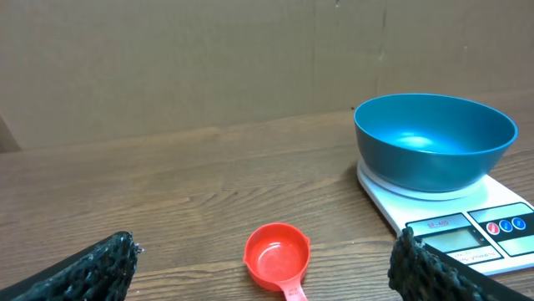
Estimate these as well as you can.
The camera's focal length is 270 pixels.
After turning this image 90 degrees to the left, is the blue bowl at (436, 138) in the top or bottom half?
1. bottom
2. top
2.
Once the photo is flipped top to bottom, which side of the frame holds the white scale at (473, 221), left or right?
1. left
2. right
2.
